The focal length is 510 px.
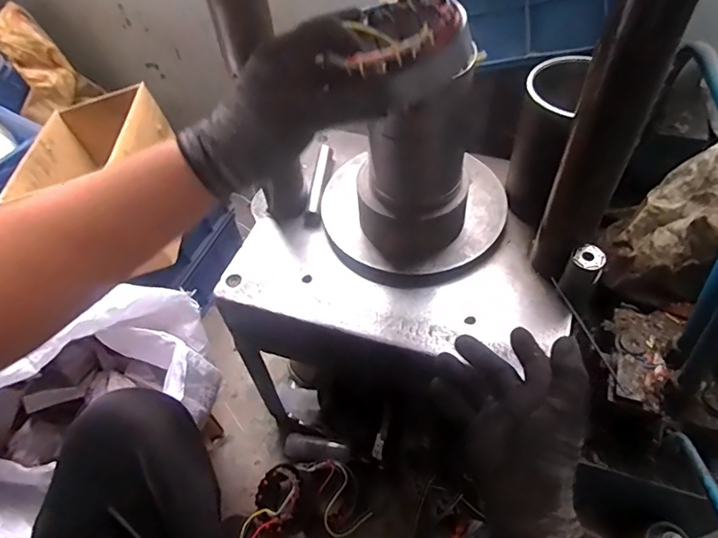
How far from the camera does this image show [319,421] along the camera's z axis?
969 mm

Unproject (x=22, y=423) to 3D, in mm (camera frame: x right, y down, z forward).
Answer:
(-476, 218, 720)

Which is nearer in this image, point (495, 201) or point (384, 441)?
point (495, 201)

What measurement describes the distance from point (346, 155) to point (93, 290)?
0.541 meters

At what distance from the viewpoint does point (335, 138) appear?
2.833 ft

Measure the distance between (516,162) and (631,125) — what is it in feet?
0.736

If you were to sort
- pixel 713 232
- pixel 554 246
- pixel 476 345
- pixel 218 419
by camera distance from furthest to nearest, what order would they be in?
1. pixel 218 419
2. pixel 713 232
3. pixel 554 246
4. pixel 476 345

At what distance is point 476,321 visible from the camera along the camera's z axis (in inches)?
24.80

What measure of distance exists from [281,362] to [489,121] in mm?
658

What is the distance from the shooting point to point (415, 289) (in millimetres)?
671

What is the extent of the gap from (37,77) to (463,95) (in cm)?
110.2

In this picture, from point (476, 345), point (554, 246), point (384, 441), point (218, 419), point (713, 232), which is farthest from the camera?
point (218, 419)

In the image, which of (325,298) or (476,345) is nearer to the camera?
(476,345)

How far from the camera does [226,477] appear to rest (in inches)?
37.45

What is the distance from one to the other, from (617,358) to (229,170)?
572mm

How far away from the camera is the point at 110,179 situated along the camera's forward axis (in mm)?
348

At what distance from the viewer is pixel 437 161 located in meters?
0.597

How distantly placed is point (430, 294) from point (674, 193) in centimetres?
40.9

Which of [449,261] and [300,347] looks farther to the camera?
[300,347]

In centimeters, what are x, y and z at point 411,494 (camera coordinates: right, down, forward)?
(9.4, 40.1, 88.5)

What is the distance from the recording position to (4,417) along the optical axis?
2.318 ft

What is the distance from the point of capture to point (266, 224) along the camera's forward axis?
75.7 centimetres

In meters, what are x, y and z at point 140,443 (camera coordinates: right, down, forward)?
(-0.218, 0.175, 0.506)
